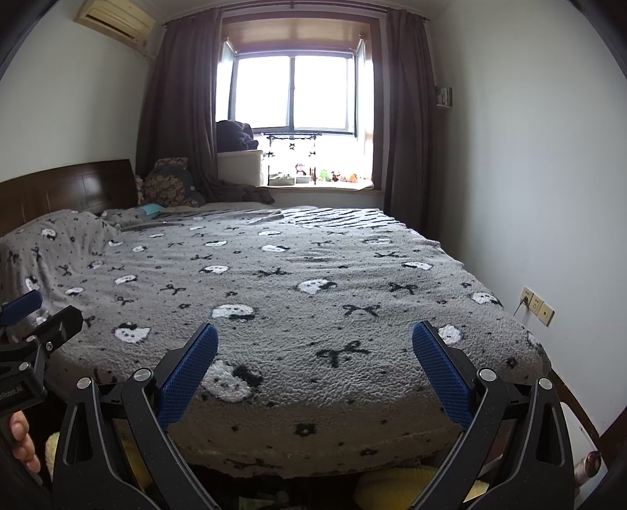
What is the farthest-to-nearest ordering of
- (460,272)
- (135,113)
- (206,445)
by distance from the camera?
(135,113) → (460,272) → (206,445)

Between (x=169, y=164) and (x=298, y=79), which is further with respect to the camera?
(x=298, y=79)

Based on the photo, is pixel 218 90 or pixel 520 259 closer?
pixel 520 259

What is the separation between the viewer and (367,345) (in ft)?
1.273

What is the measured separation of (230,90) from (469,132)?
2.438 m

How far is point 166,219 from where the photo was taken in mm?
1315

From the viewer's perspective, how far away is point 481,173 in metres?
1.281

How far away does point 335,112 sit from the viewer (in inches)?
91.86

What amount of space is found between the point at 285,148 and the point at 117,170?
1.627 metres

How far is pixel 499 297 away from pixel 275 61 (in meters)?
3.096

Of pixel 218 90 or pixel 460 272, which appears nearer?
pixel 460 272

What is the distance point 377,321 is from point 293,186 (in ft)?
5.367

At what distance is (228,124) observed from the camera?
1.719 m

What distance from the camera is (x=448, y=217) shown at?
5.692 feet

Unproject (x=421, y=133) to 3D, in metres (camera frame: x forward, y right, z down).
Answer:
(1.587, 0.863, -0.980)

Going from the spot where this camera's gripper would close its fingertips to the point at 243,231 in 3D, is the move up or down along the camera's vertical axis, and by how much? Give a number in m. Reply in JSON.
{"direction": "up", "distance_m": 0.156}

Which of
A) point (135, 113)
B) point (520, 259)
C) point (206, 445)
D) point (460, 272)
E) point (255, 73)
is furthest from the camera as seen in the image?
point (255, 73)

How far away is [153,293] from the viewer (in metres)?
0.537

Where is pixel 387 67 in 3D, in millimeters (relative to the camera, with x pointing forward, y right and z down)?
(1495, 635, -1610)

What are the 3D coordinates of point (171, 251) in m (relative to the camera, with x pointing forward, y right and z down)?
(0.827, -0.549, -0.027)

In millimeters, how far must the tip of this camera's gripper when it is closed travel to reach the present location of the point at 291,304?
402

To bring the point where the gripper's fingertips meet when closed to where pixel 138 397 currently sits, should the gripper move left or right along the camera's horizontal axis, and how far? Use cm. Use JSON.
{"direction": "left", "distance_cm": 5.6}

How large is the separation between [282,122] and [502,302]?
2.611m

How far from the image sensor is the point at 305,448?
0.908 ft

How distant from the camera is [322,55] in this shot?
2053 mm

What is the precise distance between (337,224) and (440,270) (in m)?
0.629

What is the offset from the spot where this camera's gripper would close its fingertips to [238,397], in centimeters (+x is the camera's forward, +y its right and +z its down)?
(16.2, -10.6, 16.2)
